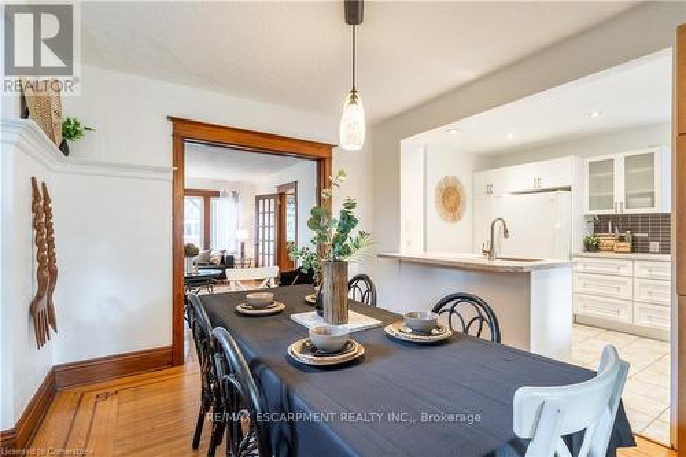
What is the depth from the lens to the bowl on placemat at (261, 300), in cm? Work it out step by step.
Opposite edges: (245, 300), (273, 299)
Actual size across the line of sight ≈ 16.8 cm
Apparent size = √((273 - 245)² + (300 - 299)²) = 28 px
Focal length ≈ 340 px
Depth = focal length · actual size / apparent size = 340 · 16.8 / 28 = 204.0 cm
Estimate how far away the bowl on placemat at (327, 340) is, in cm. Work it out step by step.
Opposite edges: (309, 338), (349, 338)
Actual size across the line of sight ≈ 14.7 cm
Apparent size = 349 - 309 = 40 px
Depth = focal length · actual size / apparent size = 340 · 14.7 / 40 = 125.0 cm
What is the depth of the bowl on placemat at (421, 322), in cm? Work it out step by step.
Opposite edges: (404, 322), (438, 322)
Actual size across the line of sight ≈ 15.2 cm
Apparent size = 438 - 404 = 34 px
Depth = focal length · actual size / apparent size = 340 · 15.2 / 34 = 152.0 cm
